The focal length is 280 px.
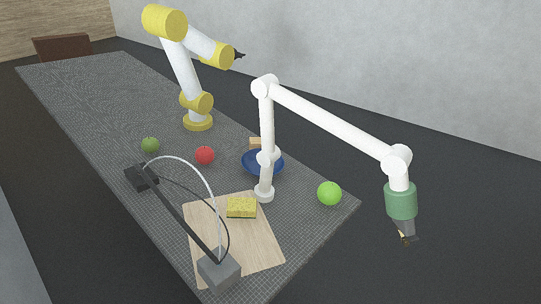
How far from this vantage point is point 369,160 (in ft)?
7.334

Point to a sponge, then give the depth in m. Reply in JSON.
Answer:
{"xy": [241, 207], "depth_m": 0.862}

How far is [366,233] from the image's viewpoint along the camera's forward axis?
64.79 inches

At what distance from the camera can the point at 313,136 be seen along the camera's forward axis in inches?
95.58

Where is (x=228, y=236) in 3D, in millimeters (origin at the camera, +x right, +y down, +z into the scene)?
(-99, 200, 651)

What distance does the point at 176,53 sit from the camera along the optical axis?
97.7cm

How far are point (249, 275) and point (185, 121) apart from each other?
750mm

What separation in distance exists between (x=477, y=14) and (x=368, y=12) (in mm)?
834

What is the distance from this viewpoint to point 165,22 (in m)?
0.860

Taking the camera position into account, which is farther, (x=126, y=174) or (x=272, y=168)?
(x=126, y=174)

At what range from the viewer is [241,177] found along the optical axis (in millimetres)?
1027

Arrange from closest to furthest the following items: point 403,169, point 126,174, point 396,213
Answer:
point 403,169, point 396,213, point 126,174

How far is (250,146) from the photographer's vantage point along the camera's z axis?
3.695 ft

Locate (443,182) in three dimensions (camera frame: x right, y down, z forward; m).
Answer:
(1.317, 0.232, 2.103)

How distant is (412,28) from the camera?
2.403 m

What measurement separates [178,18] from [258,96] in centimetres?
42.7

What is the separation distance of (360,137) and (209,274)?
18.91 inches

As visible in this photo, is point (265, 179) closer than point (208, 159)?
Yes
